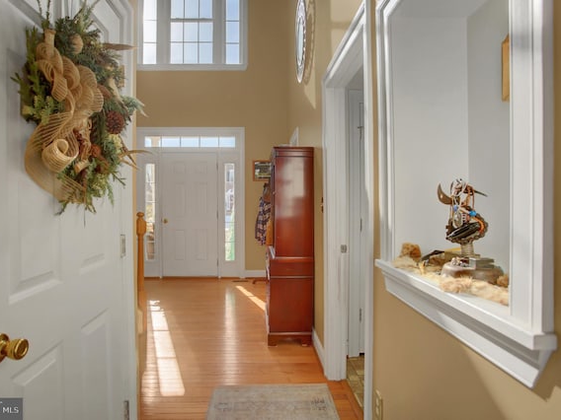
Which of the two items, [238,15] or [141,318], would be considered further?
[238,15]

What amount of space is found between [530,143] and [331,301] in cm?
206

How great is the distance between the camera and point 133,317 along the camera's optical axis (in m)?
1.81

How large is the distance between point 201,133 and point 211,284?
2.35 m

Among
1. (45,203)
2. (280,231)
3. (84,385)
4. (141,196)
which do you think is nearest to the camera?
(45,203)

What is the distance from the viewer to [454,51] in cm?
140

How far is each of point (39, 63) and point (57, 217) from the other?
459 mm

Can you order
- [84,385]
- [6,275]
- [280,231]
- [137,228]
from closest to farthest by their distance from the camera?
[6,275] < [84,385] < [137,228] < [280,231]

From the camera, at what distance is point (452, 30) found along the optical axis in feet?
4.57

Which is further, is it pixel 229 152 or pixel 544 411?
pixel 229 152

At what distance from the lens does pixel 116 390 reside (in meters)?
1.59

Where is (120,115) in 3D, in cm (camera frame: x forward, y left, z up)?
(133, 58, 34)

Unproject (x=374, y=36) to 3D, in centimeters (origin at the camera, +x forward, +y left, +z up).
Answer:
(155, -39, 71)

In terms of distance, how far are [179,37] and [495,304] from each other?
624 centimetres

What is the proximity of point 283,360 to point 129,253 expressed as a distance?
5.48 ft

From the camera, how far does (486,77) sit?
4.29 ft

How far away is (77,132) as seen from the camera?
3.71ft

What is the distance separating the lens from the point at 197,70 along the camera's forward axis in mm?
5873

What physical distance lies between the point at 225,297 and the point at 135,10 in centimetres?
362

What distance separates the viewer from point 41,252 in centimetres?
110

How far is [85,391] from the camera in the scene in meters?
1.33

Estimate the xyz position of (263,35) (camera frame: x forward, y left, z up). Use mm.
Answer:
(5909, 275, 2754)

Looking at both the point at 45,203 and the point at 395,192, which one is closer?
the point at 45,203
